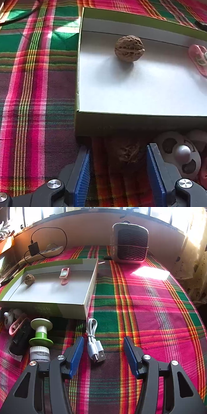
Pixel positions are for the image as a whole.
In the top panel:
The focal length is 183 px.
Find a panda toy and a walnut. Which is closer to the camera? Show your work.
Panda toy: pixel (181, 156), depth ≈ 12.3 cm
Walnut: pixel (129, 48), depth ≈ 18.4 cm
Compare the depths: 12.3 < 18.4
Closer: panda toy
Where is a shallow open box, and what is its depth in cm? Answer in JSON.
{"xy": [178, 119], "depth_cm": 13.1}
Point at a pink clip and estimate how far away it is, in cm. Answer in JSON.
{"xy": [201, 60], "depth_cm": 22.6}
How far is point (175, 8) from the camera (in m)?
0.38
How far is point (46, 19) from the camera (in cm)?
22.3
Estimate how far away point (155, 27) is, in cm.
22.5
